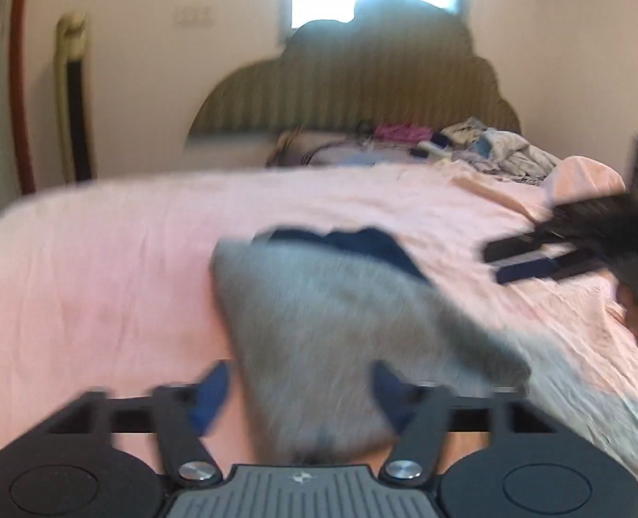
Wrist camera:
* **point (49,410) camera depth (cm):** 18
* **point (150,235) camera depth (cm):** 43
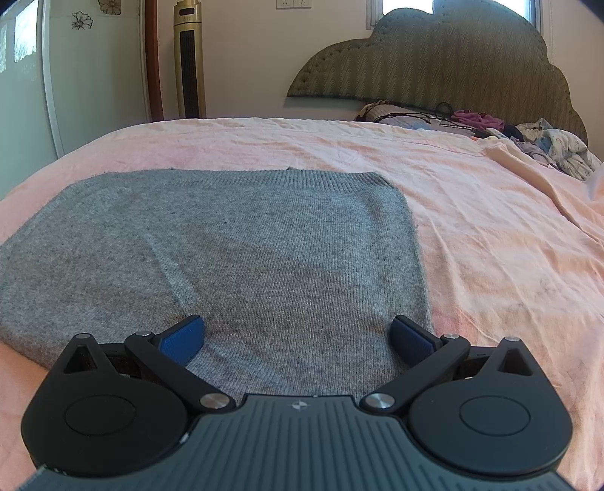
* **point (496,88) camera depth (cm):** 103
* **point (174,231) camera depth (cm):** 20
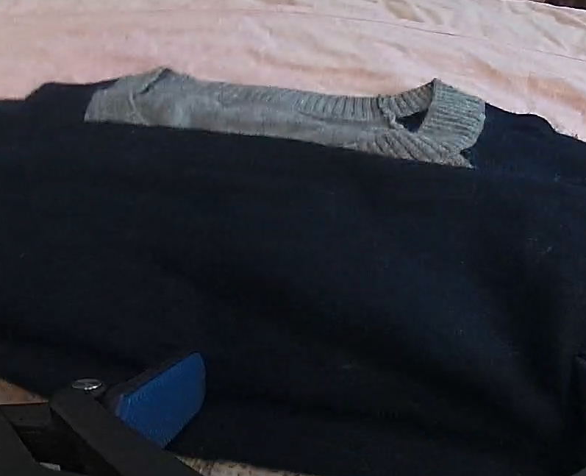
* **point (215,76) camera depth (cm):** 32
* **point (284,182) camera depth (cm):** 20
